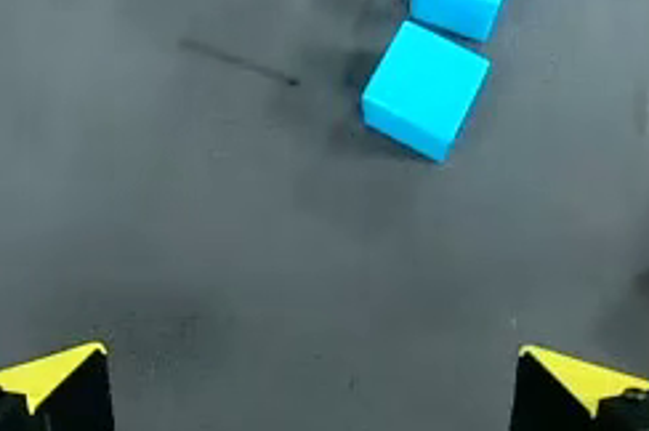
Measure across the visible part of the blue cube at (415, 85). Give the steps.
Physical size ≈ 3.0 cm
Endpoints: (379, 67), (467, 111)
Apparent size = √((467 − 379)² + (111 − 67)²) = 98 px
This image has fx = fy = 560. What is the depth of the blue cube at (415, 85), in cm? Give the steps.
Depth = focal length × physical size / apparent size = 560 × 3.0 / 98 = 17.1 cm
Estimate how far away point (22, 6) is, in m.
0.227
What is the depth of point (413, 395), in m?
0.172
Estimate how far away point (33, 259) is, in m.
0.198
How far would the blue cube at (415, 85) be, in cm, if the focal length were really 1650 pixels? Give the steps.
Depth = focal length × physical size / apparent size = 1650 × 3.0 / 98 = 50.5 cm
